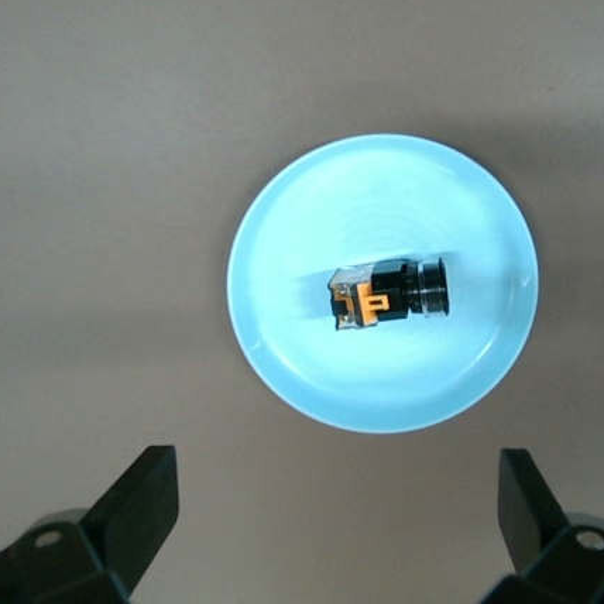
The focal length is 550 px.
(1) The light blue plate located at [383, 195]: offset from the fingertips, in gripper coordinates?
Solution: 16 mm right, 93 mm up, 173 mm forward
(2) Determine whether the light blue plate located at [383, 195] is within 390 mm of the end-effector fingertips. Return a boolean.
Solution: true
